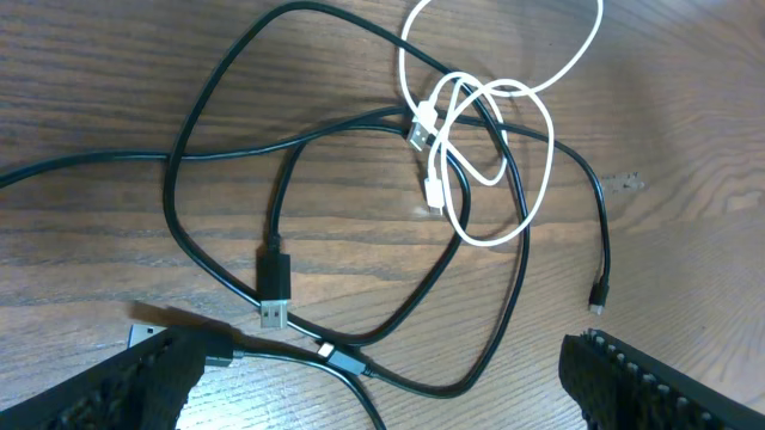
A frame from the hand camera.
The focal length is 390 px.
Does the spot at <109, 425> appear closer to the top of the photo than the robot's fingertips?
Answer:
No.
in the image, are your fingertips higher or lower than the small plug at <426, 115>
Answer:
In the image, the fingertips appear lower than the small plug at <426, 115>.
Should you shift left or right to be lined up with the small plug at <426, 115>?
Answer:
Right, that's it.
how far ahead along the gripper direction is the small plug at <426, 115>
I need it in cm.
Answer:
About 17.1 cm.
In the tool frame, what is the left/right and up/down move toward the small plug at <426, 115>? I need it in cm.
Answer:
Move 2.5 cm right and 2.2 cm up.
